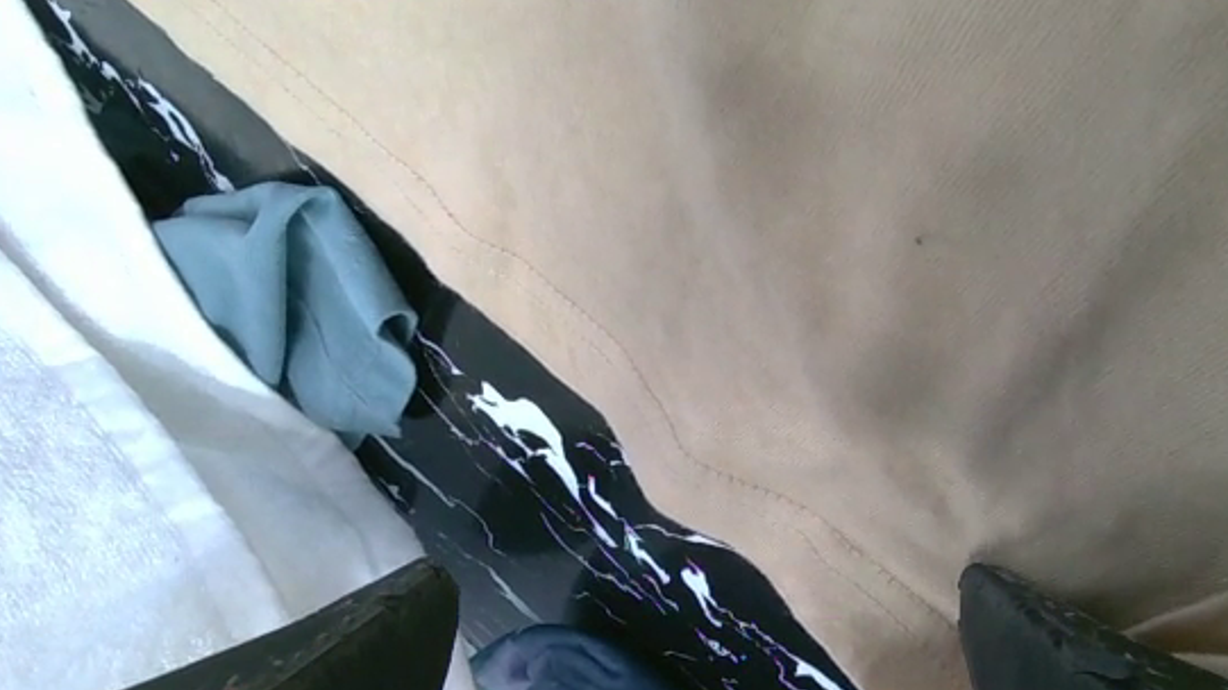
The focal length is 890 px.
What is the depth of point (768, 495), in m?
0.17
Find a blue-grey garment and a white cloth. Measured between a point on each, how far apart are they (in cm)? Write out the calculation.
Blue-grey garment: at (278, 264), depth ≈ 24.0 cm
White cloth: at (178, 514), depth ≈ 25.6 cm
Gap in the image plane ≈ 7.8 cm
Depth gap = 25.6 − 24.0 = 1.6 cm
Total distance = √(gap in the image plane² + depth gap²) = √(7.8² + 1.6²) = 8.0 cm
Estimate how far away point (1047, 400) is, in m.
0.11
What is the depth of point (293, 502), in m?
0.27
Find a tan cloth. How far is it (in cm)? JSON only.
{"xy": [949, 239], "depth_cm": 11.0}
